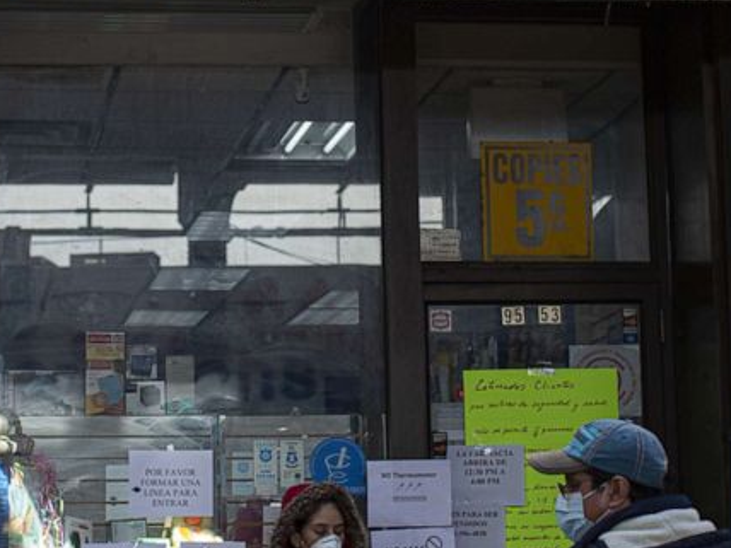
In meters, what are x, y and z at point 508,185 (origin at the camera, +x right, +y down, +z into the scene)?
(0.59, -0.37, 7.69)

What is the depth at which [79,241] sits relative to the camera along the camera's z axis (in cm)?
723

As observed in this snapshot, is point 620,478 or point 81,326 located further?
point 81,326

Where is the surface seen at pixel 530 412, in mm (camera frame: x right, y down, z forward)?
(663, 557, 7541)

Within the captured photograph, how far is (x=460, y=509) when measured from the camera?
24.3 feet

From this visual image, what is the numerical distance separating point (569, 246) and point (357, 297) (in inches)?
38.1

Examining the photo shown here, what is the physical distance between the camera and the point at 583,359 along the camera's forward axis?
7655mm

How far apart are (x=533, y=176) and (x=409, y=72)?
732 millimetres

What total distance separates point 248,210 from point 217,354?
0.59 metres

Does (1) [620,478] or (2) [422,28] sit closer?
(1) [620,478]

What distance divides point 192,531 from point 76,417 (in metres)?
0.64

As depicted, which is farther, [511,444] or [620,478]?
[511,444]

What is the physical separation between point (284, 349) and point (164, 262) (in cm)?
59

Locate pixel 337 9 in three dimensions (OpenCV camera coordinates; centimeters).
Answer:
(-11, -109, 752)

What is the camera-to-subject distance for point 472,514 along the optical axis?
24.3 ft

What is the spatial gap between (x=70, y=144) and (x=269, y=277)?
0.96 meters

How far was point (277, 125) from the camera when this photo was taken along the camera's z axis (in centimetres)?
746

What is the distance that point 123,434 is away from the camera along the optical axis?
7211 millimetres

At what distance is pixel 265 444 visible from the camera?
7291 mm

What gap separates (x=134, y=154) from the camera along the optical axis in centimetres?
733

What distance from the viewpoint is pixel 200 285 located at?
7.34 metres
